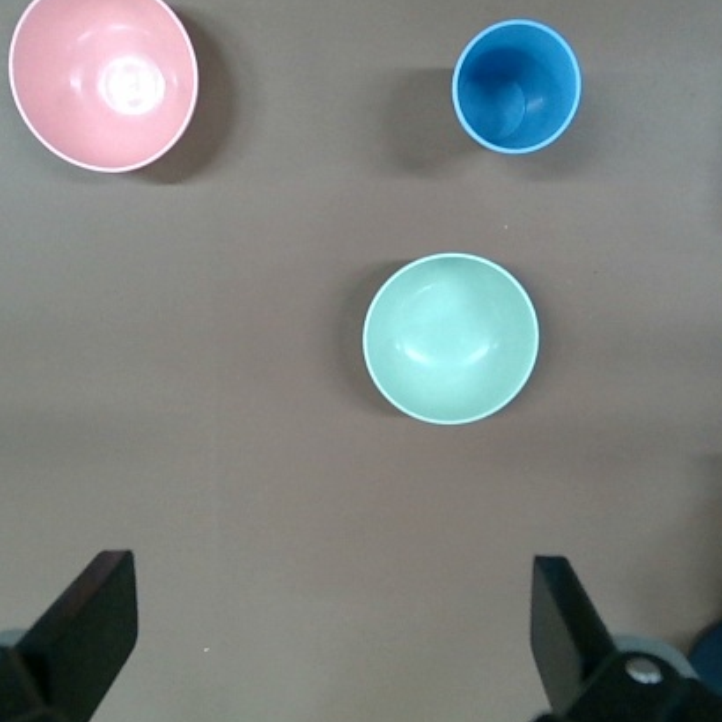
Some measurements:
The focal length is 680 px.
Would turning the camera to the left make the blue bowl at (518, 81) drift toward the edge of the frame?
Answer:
yes
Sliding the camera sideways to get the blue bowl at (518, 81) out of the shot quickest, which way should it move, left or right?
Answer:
left
